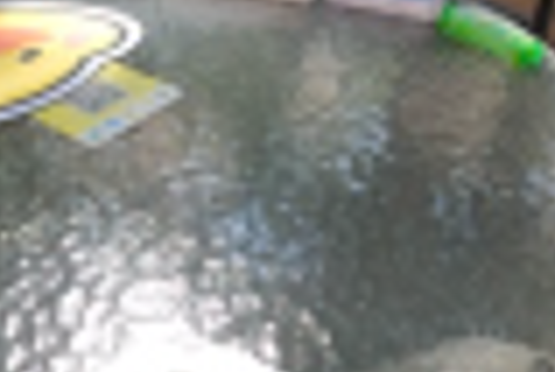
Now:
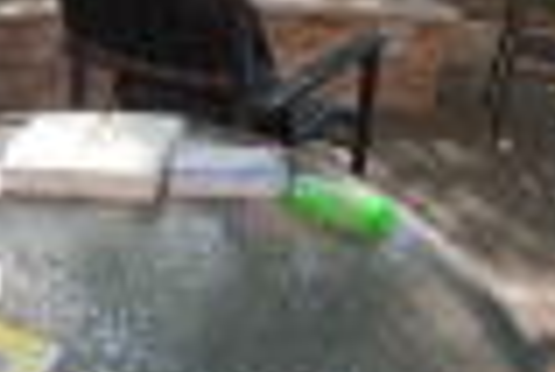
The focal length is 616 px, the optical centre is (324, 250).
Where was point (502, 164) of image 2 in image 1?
out of view
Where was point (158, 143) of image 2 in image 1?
out of view
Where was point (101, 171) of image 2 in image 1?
out of view
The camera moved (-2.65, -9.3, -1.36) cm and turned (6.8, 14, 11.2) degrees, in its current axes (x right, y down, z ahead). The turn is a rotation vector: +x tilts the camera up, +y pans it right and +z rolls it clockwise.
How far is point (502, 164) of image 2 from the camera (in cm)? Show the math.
In image 1: out of view, so can't triangulate
Depth by eye ≈ 235.7 cm
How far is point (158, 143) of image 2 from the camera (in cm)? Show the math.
In image 1: out of view, so can't triangulate
Depth by eye ≈ 55.2 cm
